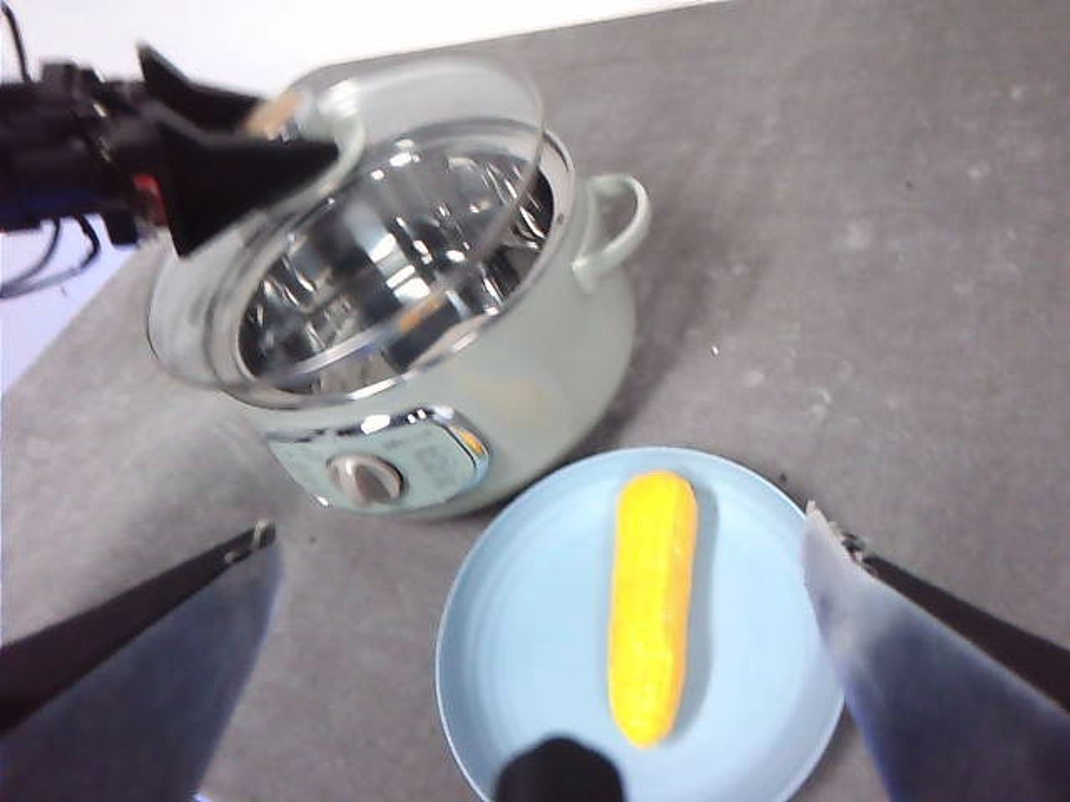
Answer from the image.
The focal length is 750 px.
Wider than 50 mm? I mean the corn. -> no
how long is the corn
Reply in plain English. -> It's about 129 mm long.
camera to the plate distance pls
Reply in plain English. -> Close to 386 mm.
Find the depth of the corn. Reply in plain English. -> Close to 345 mm.
